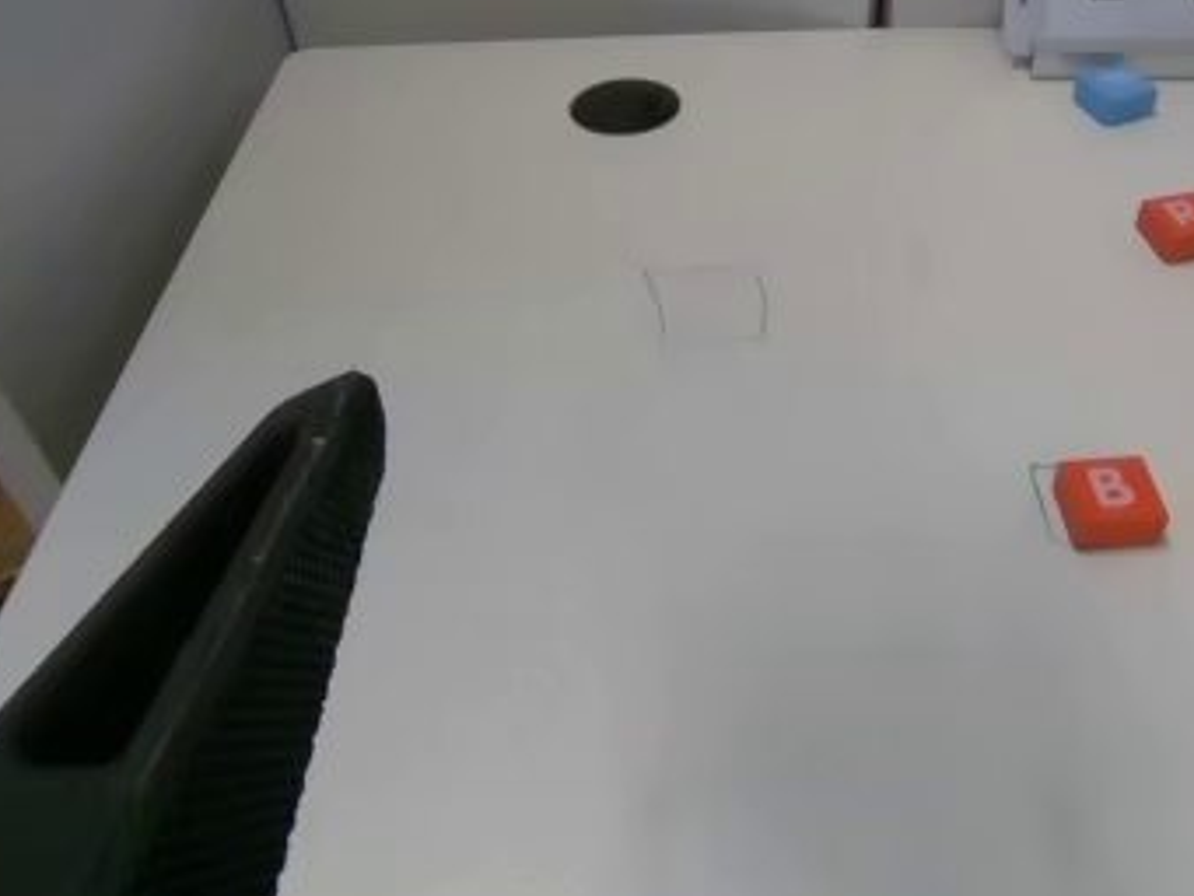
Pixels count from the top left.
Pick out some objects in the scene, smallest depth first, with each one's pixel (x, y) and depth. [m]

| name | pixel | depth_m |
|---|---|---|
| red letter block | [1101, 502] | 0.381 |
| light blue block | [1115, 96] | 0.567 |

